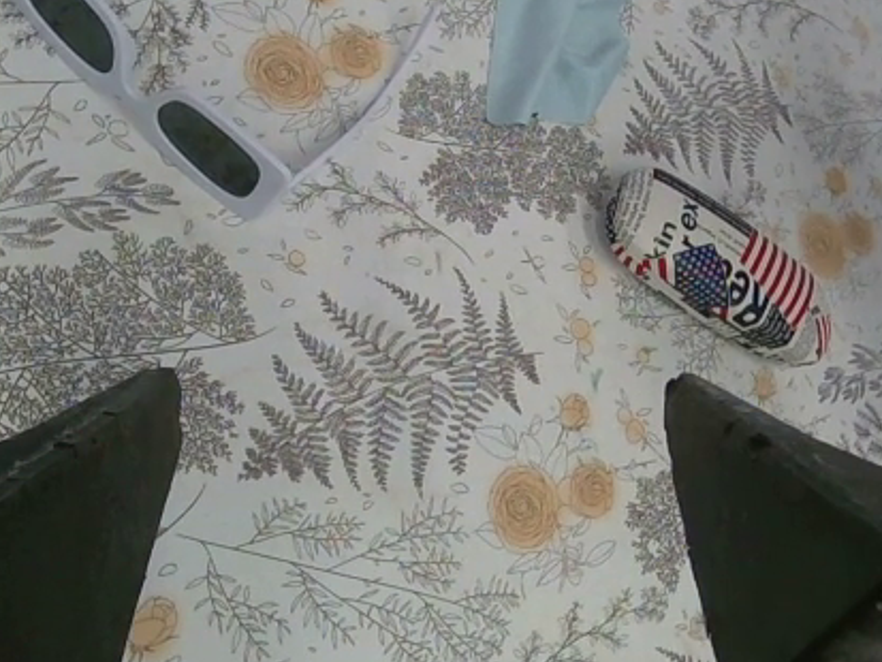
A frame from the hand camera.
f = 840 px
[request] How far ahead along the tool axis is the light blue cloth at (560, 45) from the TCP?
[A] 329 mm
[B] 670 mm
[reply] A
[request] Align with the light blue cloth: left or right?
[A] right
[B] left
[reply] A
